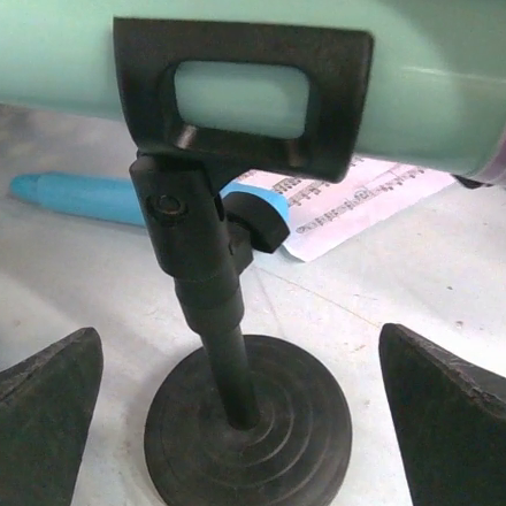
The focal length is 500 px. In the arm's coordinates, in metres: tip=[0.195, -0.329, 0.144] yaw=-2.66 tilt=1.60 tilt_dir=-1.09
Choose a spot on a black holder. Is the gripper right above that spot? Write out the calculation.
Black holder: pixel (248, 424)
Where the gripper would land: (237, 336)
Error right in the image ≈ -0.009 m, ignoring height (the point only appears right of the landing spot because of the viewpoint)
Error up in the image ≈ 0.024 m, ignoring height (the point only appears below the landing spot because of the viewpoint)
Image right, in the arm's axes = (cos(yaw), sin(yaw)) = (cos(-2.66), sin(-2.66)) = (-0.886, -0.463)
Image up, in the arm's axes = (-sin(yaw), cos(yaw)) = (0.463, -0.886)
Move = error right × image right + error up × image up = -0.009 × (-0.886, -0.463) + 0.024 × (0.463, -0.886) = (0.019, -0.017) m
New position = tip + move = (0.195, -0.329) + (0.019, -0.017) = (0.214, -0.346) m
Length of the move = √(0.019² + (-0.017)²) = 0.025 m
Lined up (within 0.02 m)? 0.025 ≥ 0.02, so no
